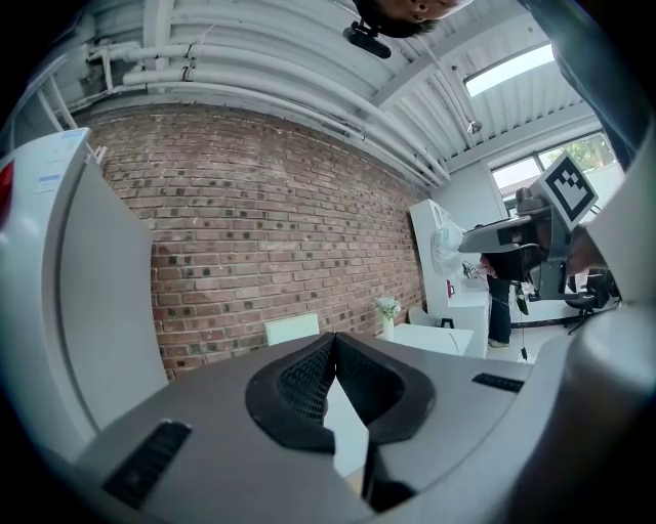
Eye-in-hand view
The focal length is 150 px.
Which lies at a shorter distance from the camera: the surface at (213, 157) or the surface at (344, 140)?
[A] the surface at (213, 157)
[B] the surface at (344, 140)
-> [A] the surface at (213, 157)
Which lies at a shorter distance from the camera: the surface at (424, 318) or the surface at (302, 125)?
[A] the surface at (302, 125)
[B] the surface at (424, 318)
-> [A] the surface at (302, 125)
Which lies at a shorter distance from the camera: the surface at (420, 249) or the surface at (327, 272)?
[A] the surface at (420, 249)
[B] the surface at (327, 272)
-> [B] the surface at (327, 272)
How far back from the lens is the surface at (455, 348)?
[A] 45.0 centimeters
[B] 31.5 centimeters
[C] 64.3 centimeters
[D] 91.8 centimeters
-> [C] 64.3 centimeters
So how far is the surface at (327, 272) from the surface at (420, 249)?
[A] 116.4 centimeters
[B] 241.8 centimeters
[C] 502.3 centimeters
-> [A] 116.4 centimeters
